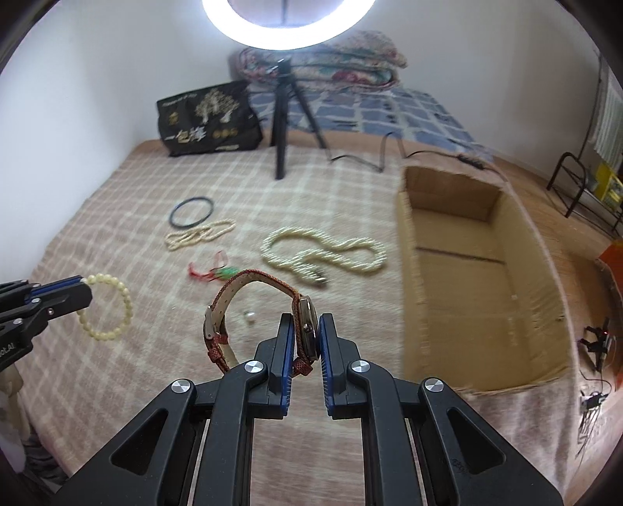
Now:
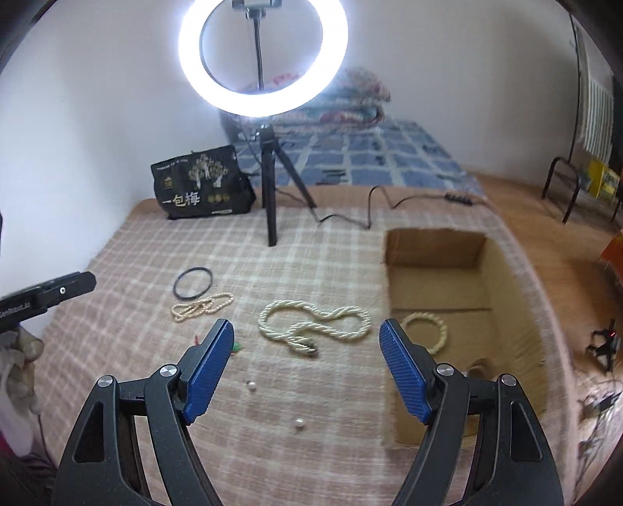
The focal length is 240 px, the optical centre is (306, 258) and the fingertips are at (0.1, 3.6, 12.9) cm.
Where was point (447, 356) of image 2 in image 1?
[463, 301]
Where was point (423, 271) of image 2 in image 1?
[437, 215]
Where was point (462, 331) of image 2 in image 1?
[476, 279]
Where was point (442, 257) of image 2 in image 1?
[456, 205]
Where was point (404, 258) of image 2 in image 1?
[419, 201]
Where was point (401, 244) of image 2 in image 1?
[418, 183]
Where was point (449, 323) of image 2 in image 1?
[464, 269]
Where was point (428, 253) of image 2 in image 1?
[443, 199]
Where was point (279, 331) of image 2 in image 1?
[284, 258]
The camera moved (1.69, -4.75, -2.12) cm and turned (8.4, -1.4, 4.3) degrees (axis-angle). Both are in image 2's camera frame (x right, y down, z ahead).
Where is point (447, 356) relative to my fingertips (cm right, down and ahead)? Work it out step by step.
Same point in image 1: (463, 301)
Lens distortion: significant, but it mostly cancels in the depth
Corrected for the turn = (463, 301) rotated by (-8.4, 1.4, -4.3) degrees = (482, 327)
Parallax in x = 482 − 447 = 35 px
Pixels from centre = 482 − 306 = 176 px
Depth = (focal length × move right − pixels from centre × move ahead) ÷ parallax = (240 × 1.69 − 176 × (-2.12)) ÷ 35 = (405.6 − (-373.12)) ÷ 35 = 778.72 ÷ 35 = 22.2 cm
Right of the camera ≈ 16.0 cm
Down from the camera ≈ 11.1 cm
From the fingertips = (right, down, depth) − fingertips = (16.0, 11.1, 22.2) − (0.1, 3.6, 12.9) = (15.9, 7.5, 9.3) cm
If I closed now, would that point be between the fingertips? no
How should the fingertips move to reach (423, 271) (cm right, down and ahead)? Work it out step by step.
Same point in image 1: (437, 215)
Lens distortion: too large to triangulate
Depth ≈ 31.2 cm
Right of the camera ≈ 16.5 cm
Down from the camera ≈ 1.8 cm
From the fingertips = (right, down, depth) − fingertips = (16.5, 1.8, 31.2) − (0.1, 3.6, 12.9) = (16.4, -1.8, 18.3) cm
If I closed now, would that point be between the fingertips? no
